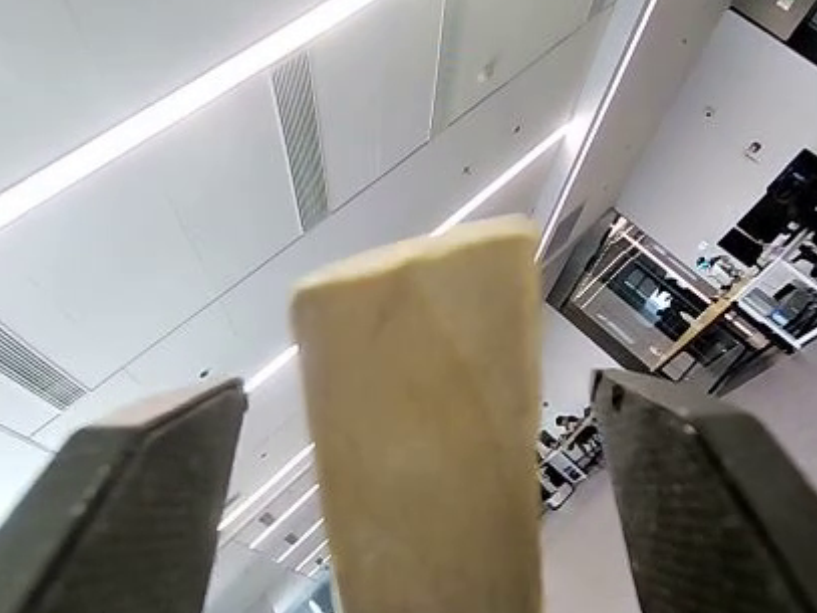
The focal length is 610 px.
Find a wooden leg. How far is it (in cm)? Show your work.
Location: (416, 332)
Endpoints: (321, 489), (536, 487)
Apparent size = √((536 − 321)² + (489 − 487)²) = 215 px
True size ≈ 3.0 cm
Depth = focal length × true size ÷ apparent size = 610 × 3.0 ÷ 215 = 8.5 cm
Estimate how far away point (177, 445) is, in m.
0.081
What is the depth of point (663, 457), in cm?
8.2
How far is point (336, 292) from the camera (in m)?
0.081
